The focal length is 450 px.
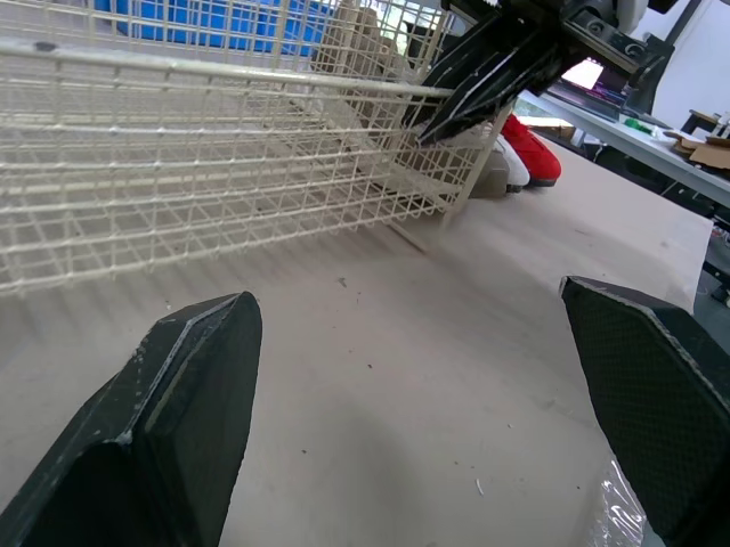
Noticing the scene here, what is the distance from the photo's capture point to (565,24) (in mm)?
197

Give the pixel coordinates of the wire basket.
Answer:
[229,171]

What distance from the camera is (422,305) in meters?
0.25

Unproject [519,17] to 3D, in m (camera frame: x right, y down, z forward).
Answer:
(0.069, -0.117, 0.206)

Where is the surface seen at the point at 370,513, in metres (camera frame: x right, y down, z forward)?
(0.000, 0.077, 0.143)

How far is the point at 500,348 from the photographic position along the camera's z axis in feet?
0.78

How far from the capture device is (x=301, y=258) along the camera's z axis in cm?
24.6

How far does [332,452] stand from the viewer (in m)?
0.16

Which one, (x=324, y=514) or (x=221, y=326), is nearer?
(x=221, y=326)

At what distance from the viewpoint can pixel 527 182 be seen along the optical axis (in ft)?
1.47

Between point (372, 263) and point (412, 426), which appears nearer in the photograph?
point (412, 426)

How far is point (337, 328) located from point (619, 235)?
1.220ft

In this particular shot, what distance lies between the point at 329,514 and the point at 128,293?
0.12m

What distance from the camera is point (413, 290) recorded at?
25.8cm

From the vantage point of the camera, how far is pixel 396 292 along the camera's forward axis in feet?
0.82

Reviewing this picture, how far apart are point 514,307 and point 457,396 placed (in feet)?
0.32

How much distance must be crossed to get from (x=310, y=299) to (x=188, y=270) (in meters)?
0.06
